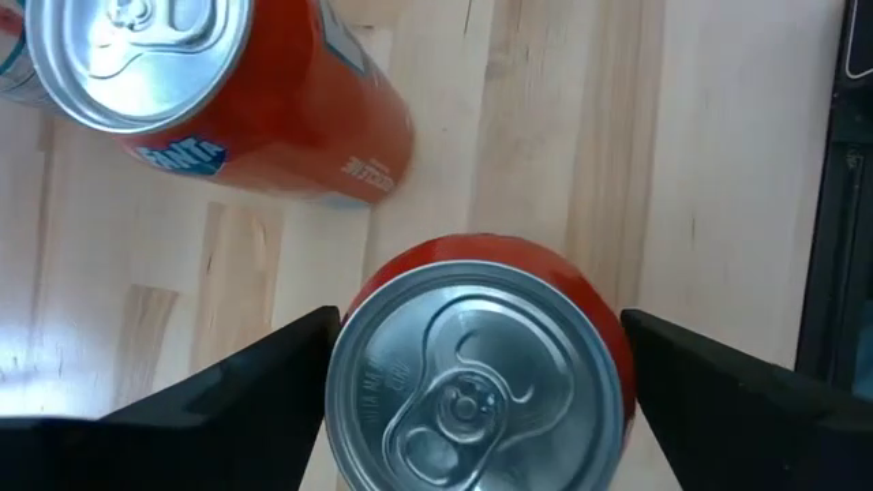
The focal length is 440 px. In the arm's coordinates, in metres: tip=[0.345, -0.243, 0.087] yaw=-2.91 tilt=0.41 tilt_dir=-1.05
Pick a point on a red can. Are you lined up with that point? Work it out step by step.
Red can: at (476, 382)
Going straight down, the gripper lands at: (481, 326)
Offset right in the image ≈ -0.001 m
Offset up in the image ≈ -0.007 m
Image right, in the arm's axes = (cos(yaw), sin(yaw)) = (cos(-2.91), sin(-2.91)) = (-0.973, -0.230)
Image up, in the arm's axes = (-sin(yaw), cos(yaw)) = (0.230, -0.973)
Move = offset right × image right + offset up × image up = -0.001 × (-0.973, -0.230) + (-0.007) × (0.230, -0.973) = (-0.001, 0.007) m
Target = tip + move = (0.345, -0.243) + (-0.001, 0.007) = (0.344, -0.236) m
Distance to move = √((-0.001)² + 0.007²) = 0.007 m
Lined up (within 0.02 m)? 0.007 < 0.02, so yes
